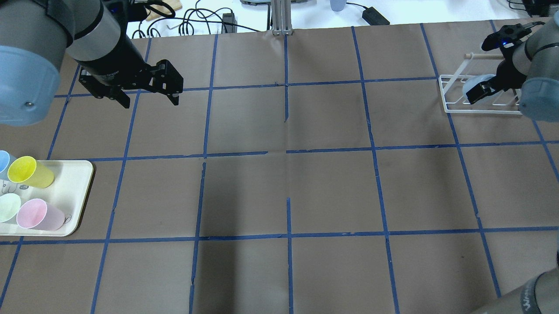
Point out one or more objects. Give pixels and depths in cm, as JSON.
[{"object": "pale green plastic cup", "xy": [10, 204], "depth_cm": 80.9}, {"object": "black power adapter", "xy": [370, 15], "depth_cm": 116.6}, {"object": "pink plastic cup", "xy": [36, 213], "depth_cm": 80.0}, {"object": "yellow plastic cup", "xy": [26, 170], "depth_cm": 85.8}, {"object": "cream plastic tray", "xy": [69, 189], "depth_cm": 86.9}, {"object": "blue cup on desk", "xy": [337, 5], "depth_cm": 119.1}]
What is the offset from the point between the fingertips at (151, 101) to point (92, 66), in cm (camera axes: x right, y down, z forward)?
-1.0, -1.6, -16.2
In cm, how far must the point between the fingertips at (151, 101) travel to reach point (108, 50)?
17.9
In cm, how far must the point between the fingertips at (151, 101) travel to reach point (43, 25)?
28.8
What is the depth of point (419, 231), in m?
0.773
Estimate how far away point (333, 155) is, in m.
0.872
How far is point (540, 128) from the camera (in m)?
0.870
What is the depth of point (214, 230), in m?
0.801
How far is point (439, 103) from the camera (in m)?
0.917
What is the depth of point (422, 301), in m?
0.709
